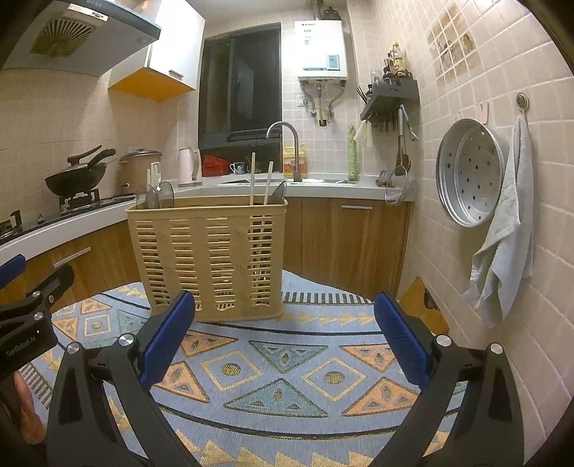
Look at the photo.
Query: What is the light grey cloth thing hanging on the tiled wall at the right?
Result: A towel
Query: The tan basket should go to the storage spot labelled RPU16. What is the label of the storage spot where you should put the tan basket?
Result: The tan basket should go to the spot labelled RPU16.
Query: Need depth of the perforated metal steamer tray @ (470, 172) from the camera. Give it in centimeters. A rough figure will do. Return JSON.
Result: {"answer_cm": 43}
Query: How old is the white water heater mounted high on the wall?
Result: Can't tell from the photo
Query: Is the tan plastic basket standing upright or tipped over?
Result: The tan basket is standing upright.
